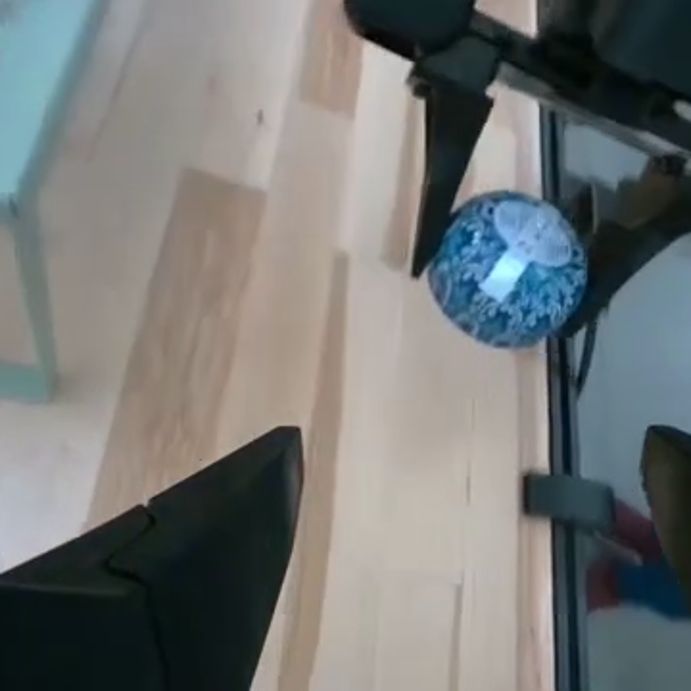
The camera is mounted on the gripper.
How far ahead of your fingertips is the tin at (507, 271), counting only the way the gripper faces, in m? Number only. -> 0.134
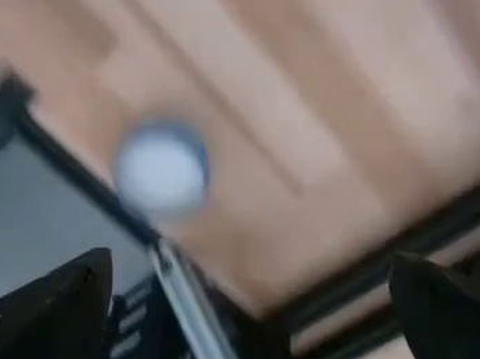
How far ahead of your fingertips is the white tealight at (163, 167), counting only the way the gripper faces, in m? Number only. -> 0.163
